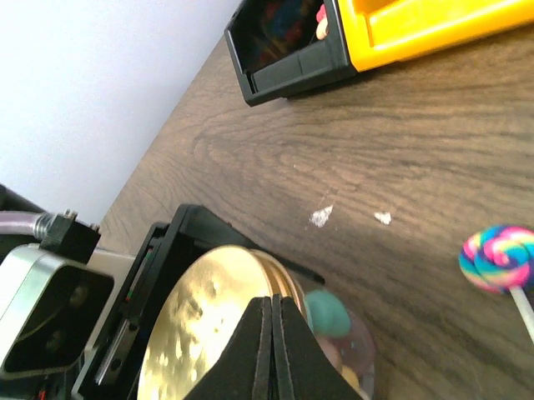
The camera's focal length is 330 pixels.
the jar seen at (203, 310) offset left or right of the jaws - Left 27 millimeters
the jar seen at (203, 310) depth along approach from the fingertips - 26 millimeters
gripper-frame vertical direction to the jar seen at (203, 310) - Down
